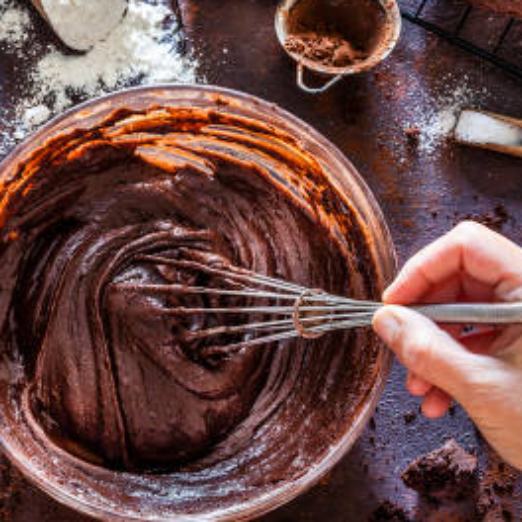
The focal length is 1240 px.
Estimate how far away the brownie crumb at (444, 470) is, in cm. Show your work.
Edge pixels: (401, 473), (478, 473)
True size ≈ 3.8 cm
Apparent size = 478 − 401 = 77 px
Depth = focal length × true size / apparent size = 1240 × 3.8 / 77 = 61.2 cm
